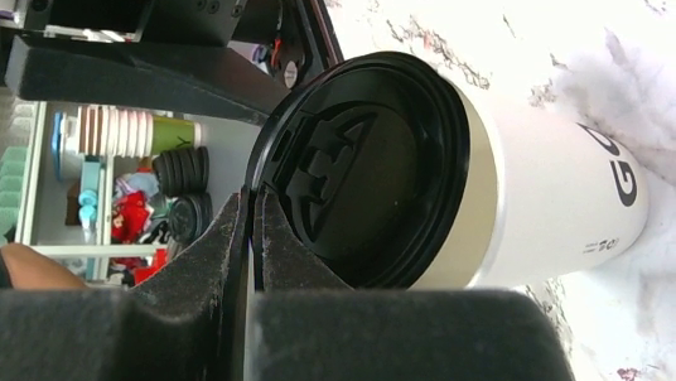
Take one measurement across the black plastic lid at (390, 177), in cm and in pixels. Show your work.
Real span ≈ 6.6 cm
Edge pixels: (299, 92), (448, 230)
Span in the image = √((448 − 299)² + (230 − 92)²) = 203 px
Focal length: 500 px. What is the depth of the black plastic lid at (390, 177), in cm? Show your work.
Distance = focal length × real span ÷ span in the image = 500 × 6.6 ÷ 203 = 16.3 cm
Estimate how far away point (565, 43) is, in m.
0.242
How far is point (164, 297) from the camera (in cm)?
7.4
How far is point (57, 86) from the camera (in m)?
0.171
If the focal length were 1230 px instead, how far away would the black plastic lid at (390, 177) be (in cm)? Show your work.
Distance = focal length × real span ÷ span in the image = 1230 × 6.6 ÷ 203 = 40.0 cm
